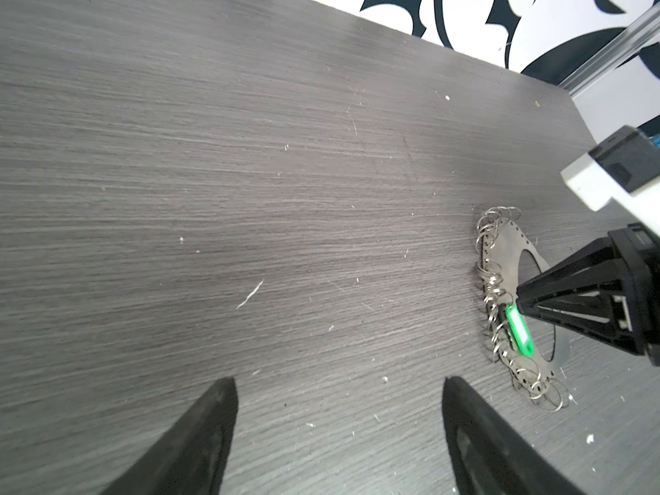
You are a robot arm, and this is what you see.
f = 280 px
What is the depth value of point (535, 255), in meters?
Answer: 0.324 m.
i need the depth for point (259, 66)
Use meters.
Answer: 0.263 m.
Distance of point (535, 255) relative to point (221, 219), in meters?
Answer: 0.347 m.
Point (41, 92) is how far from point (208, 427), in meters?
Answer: 0.233 m.
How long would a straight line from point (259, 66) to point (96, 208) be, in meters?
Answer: 0.184 m.
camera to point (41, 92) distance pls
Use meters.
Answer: 0.183 m.
